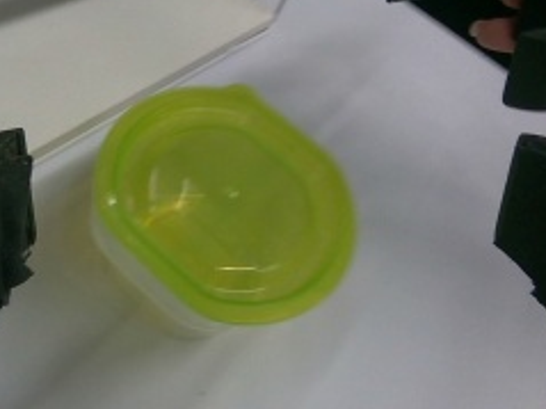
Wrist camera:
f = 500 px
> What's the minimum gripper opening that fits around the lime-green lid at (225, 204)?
102 millimeters
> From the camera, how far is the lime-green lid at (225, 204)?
194 millimeters
